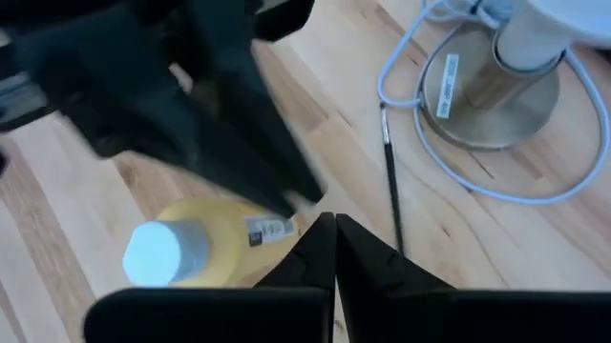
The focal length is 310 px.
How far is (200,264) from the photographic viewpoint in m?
0.137

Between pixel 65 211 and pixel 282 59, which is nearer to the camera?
pixel 282 59

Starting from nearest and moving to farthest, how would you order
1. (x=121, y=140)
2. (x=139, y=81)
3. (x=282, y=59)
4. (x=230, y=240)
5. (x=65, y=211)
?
(x=139, y=81)
(x=121, y=140)
(x=230, y=240)
(x=282, y=59)
(x=65, y=211)

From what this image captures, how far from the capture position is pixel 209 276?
143 millimetres

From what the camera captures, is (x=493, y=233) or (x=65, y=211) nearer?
(x=493, y=233)

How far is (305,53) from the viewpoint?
0.296 m

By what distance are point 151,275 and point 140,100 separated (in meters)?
0.072

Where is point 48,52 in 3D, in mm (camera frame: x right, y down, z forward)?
(-63, -29, 75)

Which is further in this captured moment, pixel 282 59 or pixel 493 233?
pixel 282 59

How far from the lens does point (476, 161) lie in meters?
0.253

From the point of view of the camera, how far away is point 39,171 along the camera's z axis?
1.126ft

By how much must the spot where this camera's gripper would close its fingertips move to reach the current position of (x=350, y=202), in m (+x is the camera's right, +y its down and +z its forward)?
(0.029, 0.007, 0.161)

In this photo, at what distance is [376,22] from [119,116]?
25.4 cm

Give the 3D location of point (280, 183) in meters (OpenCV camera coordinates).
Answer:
(-0.008, 0.003, 0.099)

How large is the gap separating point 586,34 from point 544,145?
0.164 meters

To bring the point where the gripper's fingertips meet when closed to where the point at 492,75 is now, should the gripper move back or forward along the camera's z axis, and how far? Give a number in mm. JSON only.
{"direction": "forward", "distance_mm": 90}

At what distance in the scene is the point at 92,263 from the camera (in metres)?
0.314

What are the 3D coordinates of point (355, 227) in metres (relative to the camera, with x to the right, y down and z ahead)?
(0.015, 0.016, 0.091)

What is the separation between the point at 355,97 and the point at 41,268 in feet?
1.213

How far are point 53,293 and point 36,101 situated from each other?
0.319 metres

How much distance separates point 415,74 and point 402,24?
0.051m

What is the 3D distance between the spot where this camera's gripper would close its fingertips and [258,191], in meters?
0.031

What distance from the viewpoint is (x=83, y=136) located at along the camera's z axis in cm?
10.1

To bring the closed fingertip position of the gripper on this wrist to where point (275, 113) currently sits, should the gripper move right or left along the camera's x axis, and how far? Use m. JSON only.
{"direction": "left", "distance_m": 0.021}

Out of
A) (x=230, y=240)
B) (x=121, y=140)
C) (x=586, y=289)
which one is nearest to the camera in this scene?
(x=121, y=140)

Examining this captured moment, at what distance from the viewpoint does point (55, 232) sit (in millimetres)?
328

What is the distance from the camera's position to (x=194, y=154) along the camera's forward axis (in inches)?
3.92
